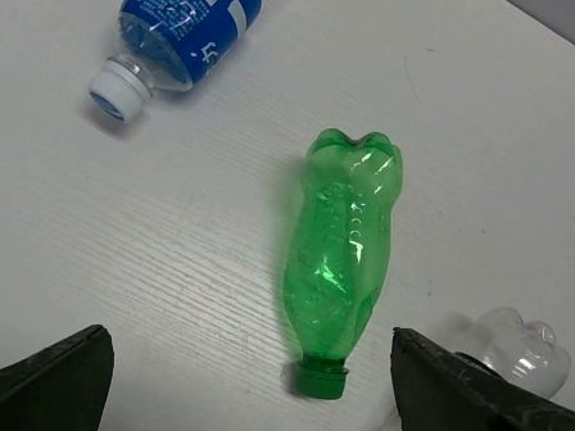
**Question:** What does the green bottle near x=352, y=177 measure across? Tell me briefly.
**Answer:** About 0.057 metres, judging by the image.

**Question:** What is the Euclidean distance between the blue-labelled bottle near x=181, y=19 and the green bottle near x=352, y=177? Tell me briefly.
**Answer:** Just about 0.129 metres.

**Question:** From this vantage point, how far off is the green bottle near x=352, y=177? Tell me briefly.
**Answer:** 0.285 metres, roughly.

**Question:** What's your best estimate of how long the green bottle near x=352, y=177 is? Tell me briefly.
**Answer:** 0.152 metres, roughly.

